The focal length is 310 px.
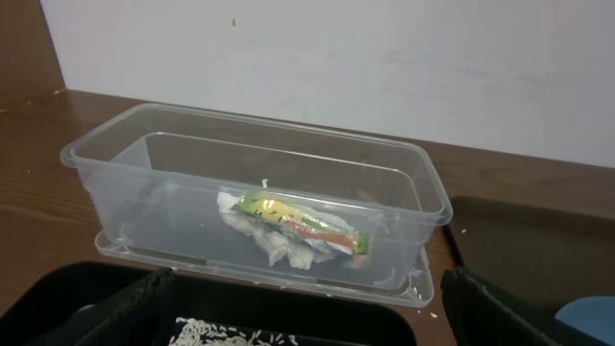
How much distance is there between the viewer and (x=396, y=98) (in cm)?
58.2

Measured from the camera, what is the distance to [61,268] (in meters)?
0.23

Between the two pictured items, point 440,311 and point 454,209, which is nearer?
point 440,311

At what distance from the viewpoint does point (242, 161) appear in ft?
1.26

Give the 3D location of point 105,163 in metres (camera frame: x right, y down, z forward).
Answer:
(-0.160, -0.008, 0.242)

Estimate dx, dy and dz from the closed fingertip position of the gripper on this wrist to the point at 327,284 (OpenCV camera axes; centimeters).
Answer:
(1.7, 7.2, 20.0)

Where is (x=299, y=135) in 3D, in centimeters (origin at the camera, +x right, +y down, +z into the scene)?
(-1.2, -4.4, 35.5)

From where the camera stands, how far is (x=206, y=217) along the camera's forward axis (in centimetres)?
27.3

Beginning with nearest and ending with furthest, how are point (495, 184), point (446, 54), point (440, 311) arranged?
1. point (440, 311)
2. point (495, 184)
3. point (446, 54)

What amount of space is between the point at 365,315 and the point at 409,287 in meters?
0.09

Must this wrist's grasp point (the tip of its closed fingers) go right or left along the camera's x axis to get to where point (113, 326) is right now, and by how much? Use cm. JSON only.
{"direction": "left", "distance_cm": 4.0}

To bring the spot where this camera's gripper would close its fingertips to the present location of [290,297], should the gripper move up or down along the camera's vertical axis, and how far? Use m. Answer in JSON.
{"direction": "down", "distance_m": 0.061}

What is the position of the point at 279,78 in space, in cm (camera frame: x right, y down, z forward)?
(-5.8, -17.9, 58.5)

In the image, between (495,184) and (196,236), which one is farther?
(495,184)

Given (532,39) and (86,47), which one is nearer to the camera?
(532,39)

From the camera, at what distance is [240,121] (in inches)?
13.90

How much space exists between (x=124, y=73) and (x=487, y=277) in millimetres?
693

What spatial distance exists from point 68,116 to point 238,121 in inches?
15.23

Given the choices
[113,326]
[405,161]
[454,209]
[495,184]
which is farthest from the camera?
[495,184]

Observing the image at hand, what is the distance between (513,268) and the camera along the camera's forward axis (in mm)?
341

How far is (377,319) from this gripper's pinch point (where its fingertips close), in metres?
0.17

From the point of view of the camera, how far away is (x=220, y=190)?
24.8cm

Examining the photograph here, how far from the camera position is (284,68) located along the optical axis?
0.57m

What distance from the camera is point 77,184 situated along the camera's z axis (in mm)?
387

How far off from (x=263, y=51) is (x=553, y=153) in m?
0.59

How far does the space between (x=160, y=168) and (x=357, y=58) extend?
375 mm

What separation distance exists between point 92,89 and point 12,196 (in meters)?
0.35
